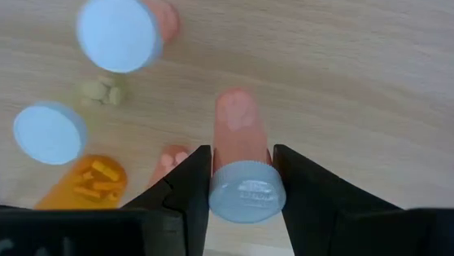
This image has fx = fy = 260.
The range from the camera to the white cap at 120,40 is 87mm.
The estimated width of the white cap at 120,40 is 26mm.
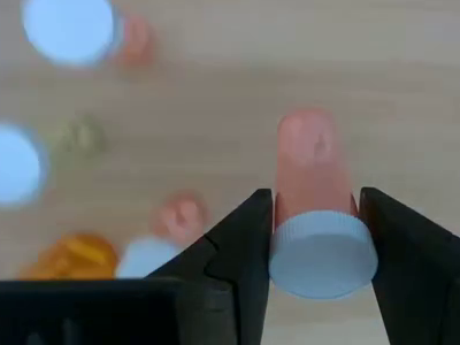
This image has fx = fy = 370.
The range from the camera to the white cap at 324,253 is 86mm.
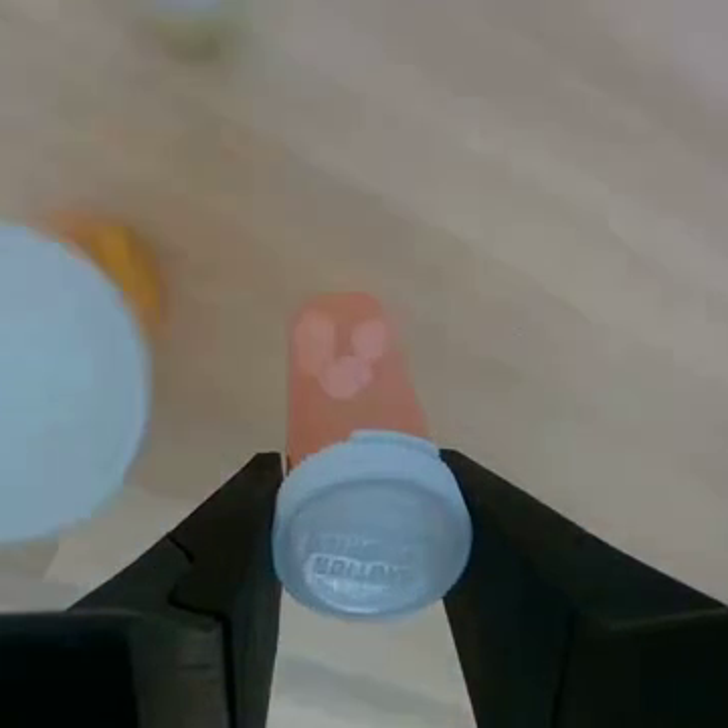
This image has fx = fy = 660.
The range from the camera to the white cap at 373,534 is 82mm.
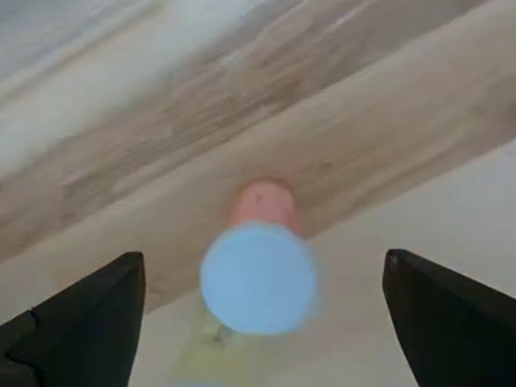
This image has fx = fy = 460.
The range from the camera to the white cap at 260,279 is 104mm.
